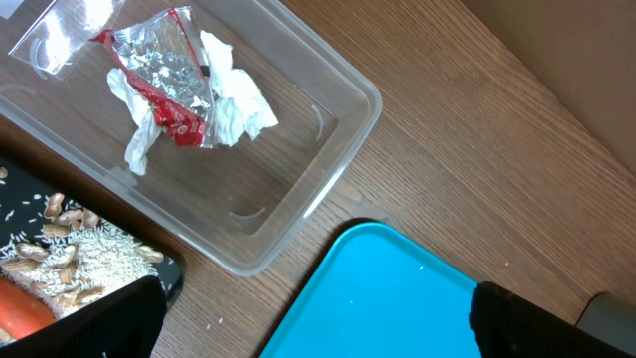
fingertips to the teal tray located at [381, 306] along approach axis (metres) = 0.194
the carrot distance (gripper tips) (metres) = 0.333
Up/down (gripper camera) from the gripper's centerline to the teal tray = down
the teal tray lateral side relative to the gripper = right
